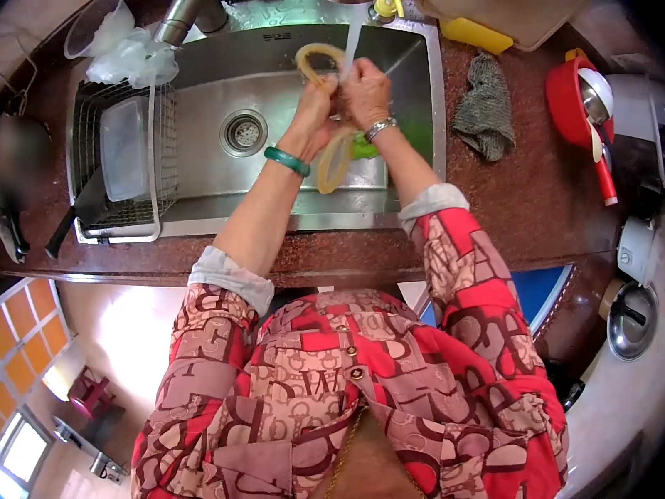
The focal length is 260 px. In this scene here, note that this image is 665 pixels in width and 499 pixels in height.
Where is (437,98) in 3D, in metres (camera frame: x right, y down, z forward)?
(0.170, -0.234, 0.325)

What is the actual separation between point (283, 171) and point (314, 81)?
0.147m

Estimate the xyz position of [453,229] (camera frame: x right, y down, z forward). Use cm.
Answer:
(12.7, -2.0, 24.5)

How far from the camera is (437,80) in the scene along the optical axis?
12.36 inches

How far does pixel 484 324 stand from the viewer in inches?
7.43

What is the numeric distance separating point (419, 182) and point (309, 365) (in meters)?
0.239

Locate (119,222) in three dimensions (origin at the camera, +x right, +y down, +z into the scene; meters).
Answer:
(-0.401, -0.052, 0.358)

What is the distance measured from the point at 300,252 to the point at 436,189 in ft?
0.729

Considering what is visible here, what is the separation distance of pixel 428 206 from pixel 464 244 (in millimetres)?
57

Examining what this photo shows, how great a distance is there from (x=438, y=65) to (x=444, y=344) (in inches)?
15.55

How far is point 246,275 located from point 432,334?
190mm

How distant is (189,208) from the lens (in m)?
0.632

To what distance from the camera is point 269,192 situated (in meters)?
0.269

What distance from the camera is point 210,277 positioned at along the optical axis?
0.224 metres

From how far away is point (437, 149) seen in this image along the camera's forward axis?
0.354 m

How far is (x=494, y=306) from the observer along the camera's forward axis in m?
0.192

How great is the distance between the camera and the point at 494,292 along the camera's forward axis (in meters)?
0.200

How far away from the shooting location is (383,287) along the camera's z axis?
21.74 inches
